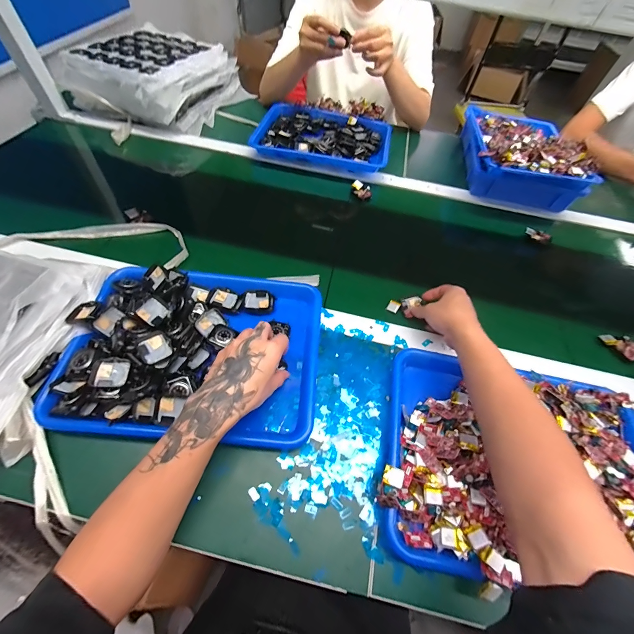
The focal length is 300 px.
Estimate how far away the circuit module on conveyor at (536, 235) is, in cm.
64.7
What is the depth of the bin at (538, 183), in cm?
73.3
